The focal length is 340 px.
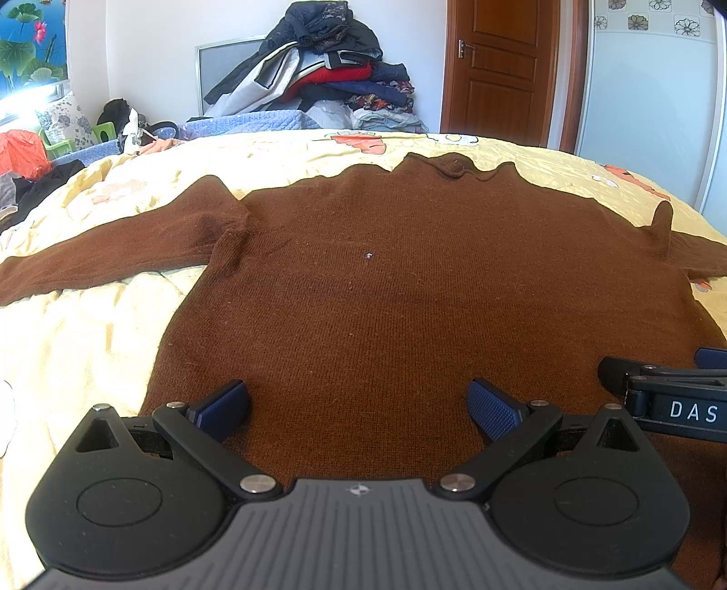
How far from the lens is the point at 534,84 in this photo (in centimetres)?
190.9

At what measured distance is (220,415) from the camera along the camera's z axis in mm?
110

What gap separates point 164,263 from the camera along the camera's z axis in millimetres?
221

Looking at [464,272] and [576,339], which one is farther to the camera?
[464,272]

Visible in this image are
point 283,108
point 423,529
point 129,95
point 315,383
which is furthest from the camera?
point 129,95

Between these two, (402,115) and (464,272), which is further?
(402,115)

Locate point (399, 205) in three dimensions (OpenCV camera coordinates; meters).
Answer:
(0.035, -0.088, 0.293)

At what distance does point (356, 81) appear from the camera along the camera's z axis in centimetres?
164.8

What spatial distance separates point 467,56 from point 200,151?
2226 mm

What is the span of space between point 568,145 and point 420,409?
165.8 centimetres

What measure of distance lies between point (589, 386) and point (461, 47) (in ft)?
8.292

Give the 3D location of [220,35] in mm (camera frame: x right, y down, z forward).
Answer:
(-987, -1909, 1704)

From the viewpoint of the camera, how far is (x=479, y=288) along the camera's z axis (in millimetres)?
201

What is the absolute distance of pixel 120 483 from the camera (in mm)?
49

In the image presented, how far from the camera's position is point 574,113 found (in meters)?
1.131

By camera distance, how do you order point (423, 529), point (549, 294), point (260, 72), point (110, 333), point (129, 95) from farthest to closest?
point (129, 95)
point (260, 72)
point (549, 294)
point (110, 333)
point (423, 529)

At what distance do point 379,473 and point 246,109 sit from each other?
6.345 ft

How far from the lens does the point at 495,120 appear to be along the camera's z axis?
210.1 cm

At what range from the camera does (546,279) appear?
21.2 cm

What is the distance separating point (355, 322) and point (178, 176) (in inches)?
15.29

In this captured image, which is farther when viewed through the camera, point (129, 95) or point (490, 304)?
point (129, 95)

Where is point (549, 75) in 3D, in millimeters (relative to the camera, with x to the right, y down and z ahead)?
(1444, -1735, 1847)

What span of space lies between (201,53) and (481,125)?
6.989 ft
